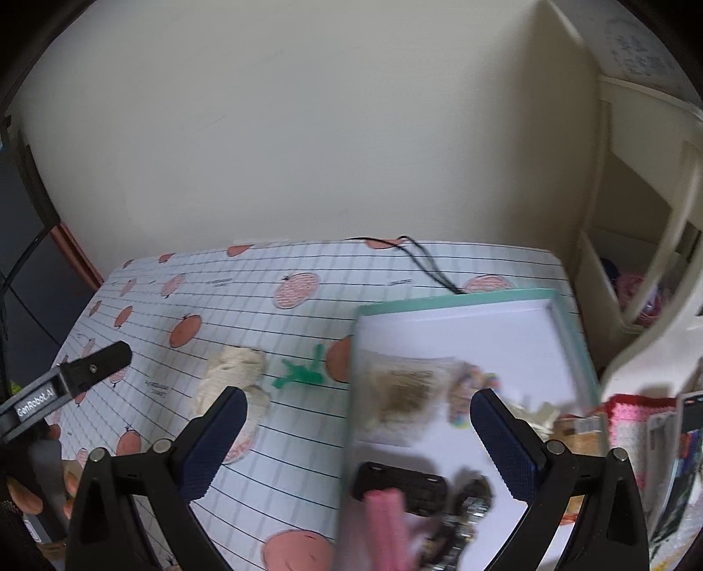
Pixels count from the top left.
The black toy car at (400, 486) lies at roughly seventeen centimetres from the camera.
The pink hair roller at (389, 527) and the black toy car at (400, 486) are four centimetres apart.
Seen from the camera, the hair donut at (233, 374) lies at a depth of twenty-five centimetres.
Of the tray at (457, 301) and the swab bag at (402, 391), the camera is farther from the tray.
